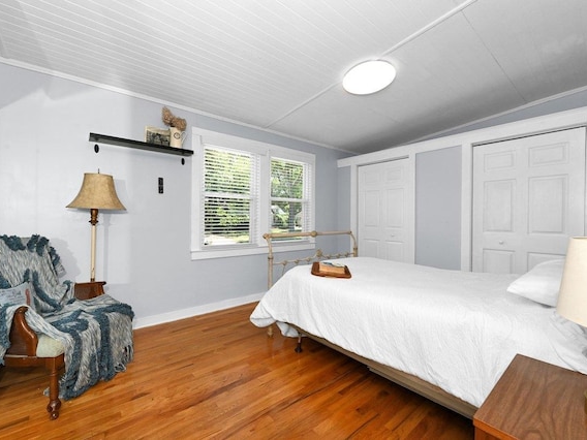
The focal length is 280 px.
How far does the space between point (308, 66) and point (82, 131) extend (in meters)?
2.16

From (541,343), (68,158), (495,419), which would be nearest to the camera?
(495,419)

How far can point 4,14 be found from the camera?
5.90ft

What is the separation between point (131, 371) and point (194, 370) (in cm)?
46

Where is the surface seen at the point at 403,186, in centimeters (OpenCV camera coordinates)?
(157, -48, 394)

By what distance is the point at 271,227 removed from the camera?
394 cm

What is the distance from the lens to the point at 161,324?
293 cm

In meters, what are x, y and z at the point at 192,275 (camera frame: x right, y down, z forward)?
(-1.17, 0.64, 3.21)

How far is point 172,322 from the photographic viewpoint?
3.00m

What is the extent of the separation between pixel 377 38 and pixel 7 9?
8.20ft

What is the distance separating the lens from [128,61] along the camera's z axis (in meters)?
2.30

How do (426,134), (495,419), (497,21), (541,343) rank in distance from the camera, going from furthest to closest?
1. (426,134)
2. (497,21)
3. (541,343)
4. (495,419)

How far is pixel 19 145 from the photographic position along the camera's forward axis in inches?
89.8

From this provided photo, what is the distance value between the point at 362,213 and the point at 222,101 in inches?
106

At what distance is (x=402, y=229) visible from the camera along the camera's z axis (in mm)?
3960

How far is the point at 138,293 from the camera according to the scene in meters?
2.85

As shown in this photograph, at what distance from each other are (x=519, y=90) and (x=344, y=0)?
242 cm

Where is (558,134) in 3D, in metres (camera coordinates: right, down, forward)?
(2.67, -0.86, 2.80)

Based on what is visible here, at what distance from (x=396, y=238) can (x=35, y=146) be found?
4167 mm

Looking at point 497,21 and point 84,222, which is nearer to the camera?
point 497,21

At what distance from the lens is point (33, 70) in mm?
2333

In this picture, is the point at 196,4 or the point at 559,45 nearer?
the point at 196,4

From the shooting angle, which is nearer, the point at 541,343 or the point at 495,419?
the point at 495,419
